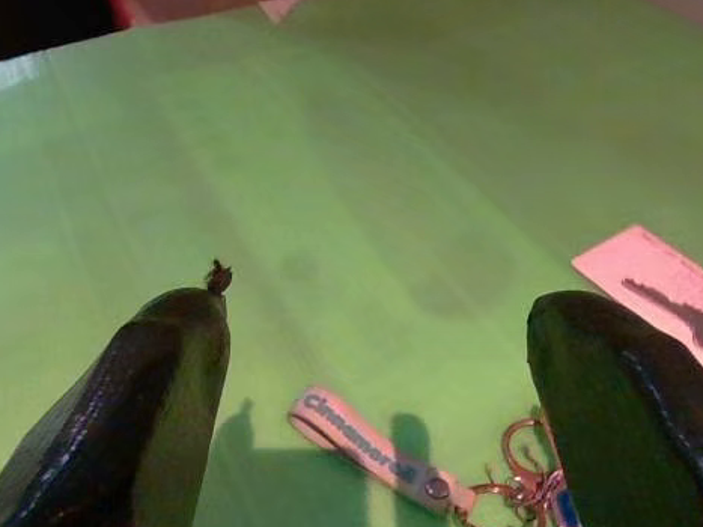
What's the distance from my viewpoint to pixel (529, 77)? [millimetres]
397 millimetres
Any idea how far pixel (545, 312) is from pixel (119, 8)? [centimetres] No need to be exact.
75 centimetres
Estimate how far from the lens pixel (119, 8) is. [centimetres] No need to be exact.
71 centimetres
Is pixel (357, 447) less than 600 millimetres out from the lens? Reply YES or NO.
YES
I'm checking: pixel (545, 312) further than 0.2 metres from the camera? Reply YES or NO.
NO
